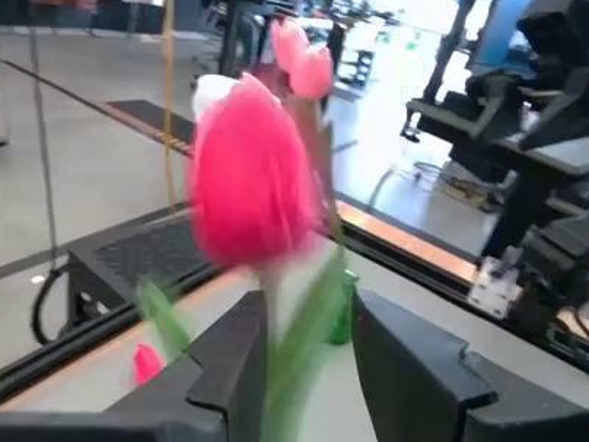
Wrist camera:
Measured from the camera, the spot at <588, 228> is 2.0 ft away.
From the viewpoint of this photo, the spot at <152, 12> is 19.0 ft away.
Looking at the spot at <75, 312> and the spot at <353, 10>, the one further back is the spot at <353, 10>.
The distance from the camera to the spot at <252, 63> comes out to 15.7 ft.
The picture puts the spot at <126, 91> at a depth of 13.5 ft.
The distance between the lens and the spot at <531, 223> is 3.8 ft.
